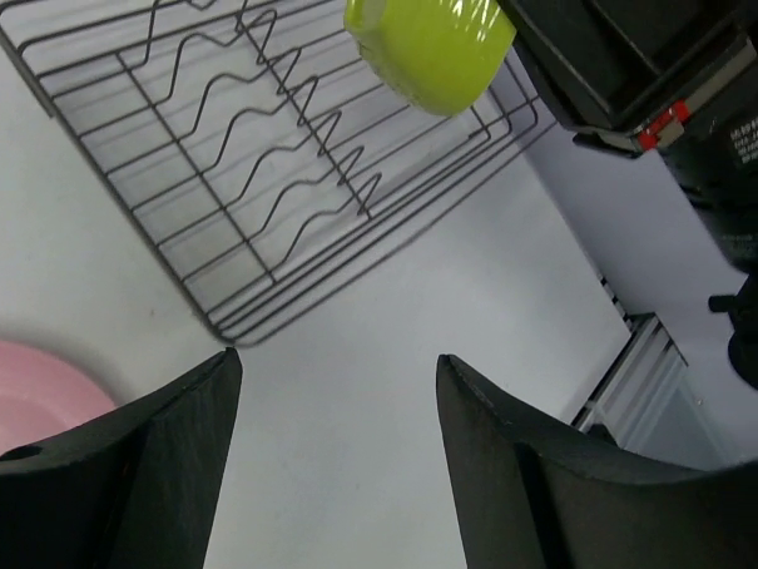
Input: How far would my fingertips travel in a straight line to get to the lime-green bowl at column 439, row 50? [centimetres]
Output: about 13.4 cm
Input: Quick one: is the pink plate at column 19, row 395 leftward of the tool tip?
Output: yes
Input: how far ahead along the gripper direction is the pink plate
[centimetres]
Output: about 6.9 cm
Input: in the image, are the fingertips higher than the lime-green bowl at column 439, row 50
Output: no
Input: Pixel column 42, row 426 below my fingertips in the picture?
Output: yes
